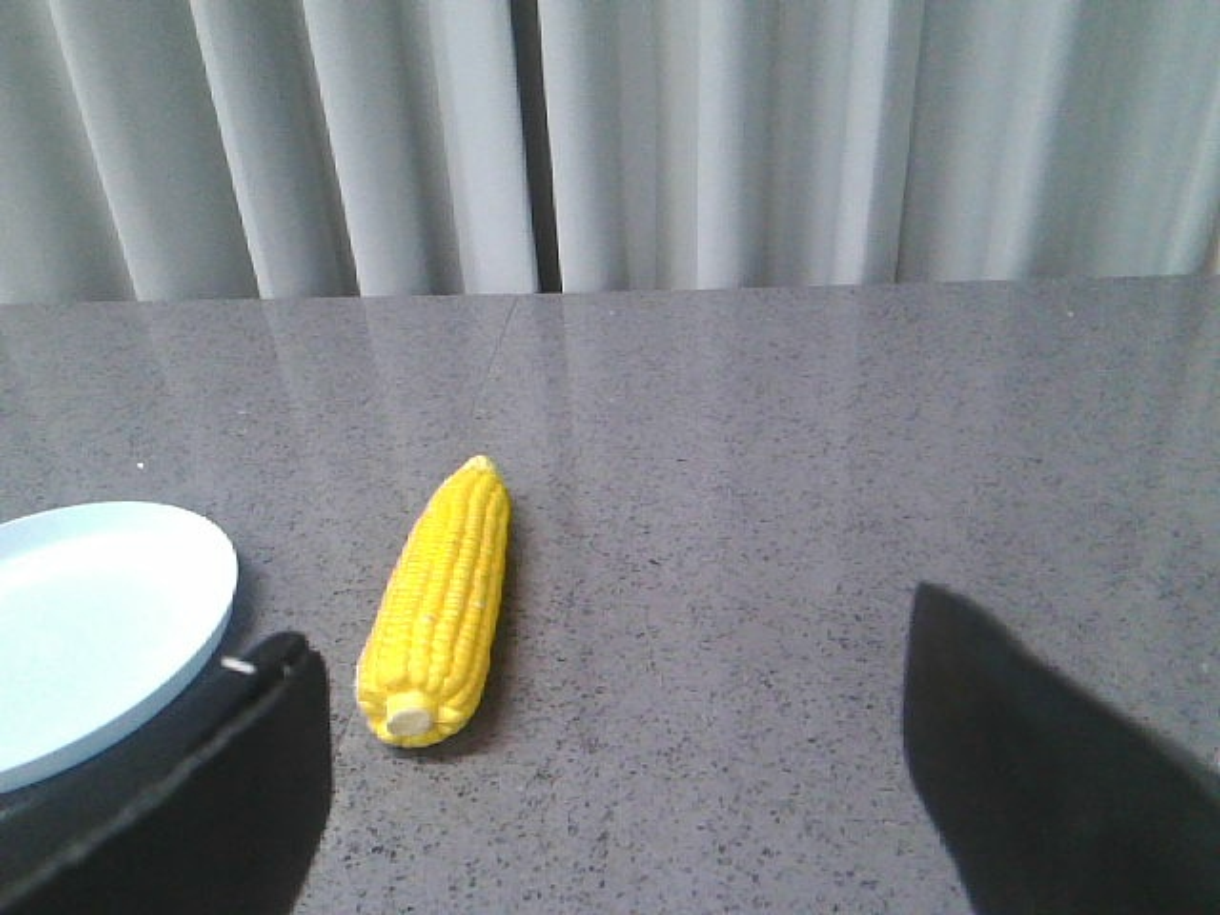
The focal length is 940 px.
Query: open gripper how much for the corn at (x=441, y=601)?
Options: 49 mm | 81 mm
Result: 49 mm
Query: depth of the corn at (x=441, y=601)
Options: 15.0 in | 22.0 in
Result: 15.0 in
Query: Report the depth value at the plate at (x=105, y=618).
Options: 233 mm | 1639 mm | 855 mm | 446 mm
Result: 446 mm
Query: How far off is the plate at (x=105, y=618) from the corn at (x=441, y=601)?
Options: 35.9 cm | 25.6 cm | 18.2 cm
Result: 18.2 cm
